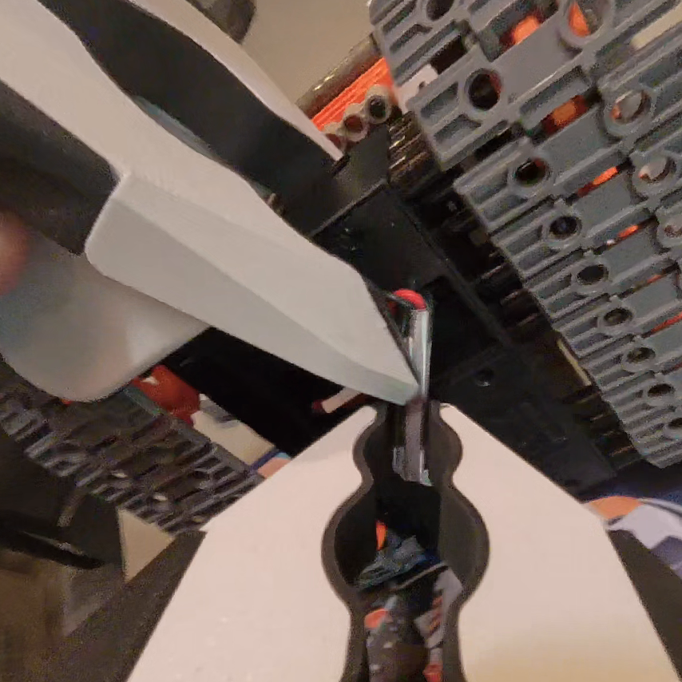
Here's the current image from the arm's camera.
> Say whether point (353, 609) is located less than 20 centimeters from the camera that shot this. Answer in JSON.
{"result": true}
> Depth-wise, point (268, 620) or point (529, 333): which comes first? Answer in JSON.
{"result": "point (268, 620)"}
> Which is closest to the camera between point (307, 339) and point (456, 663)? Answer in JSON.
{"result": "point (456, 663)"}
